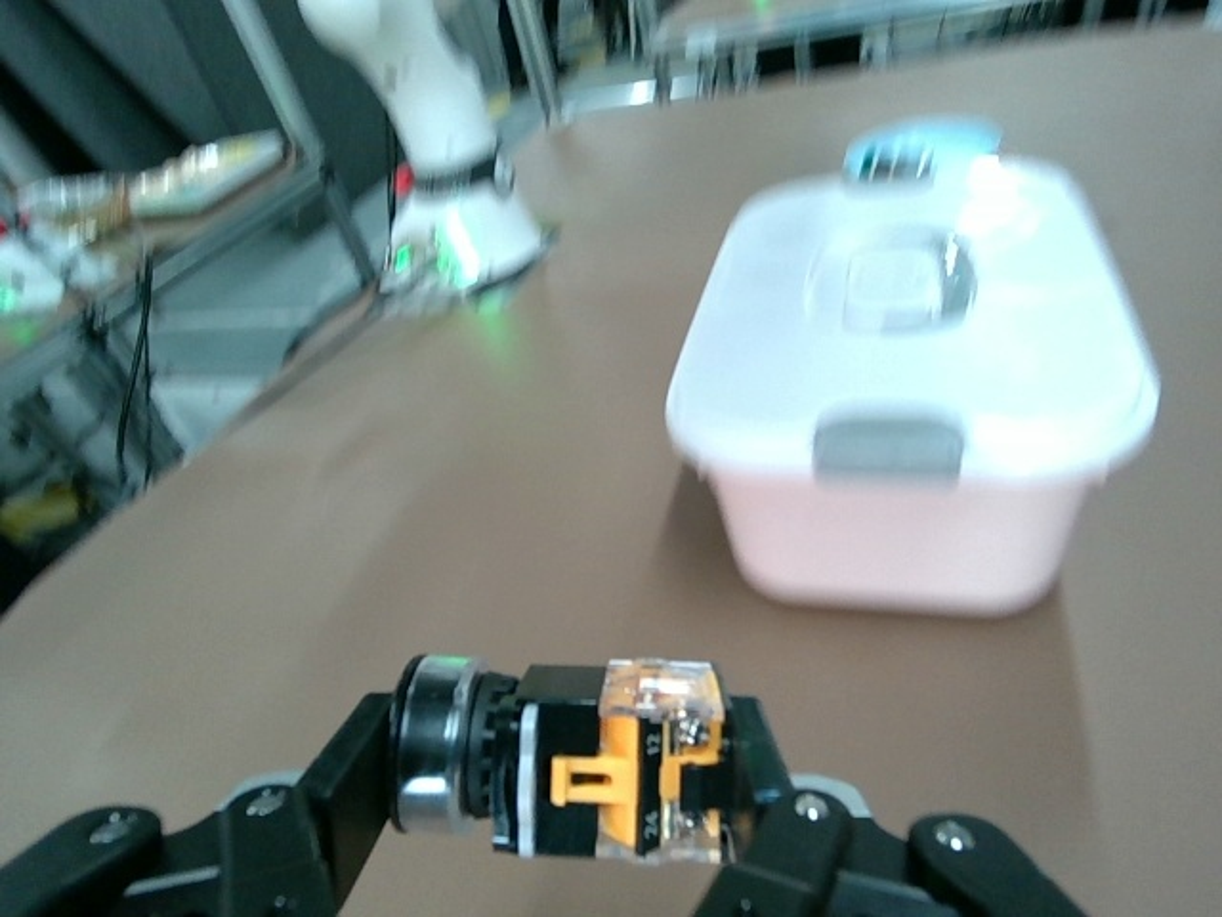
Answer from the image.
Operator: I'm wondering whether the box is less wide than 10 cm.
Robot: No.
Operator: The box is how far from the camera?
Robot: Around 38.8 cm.
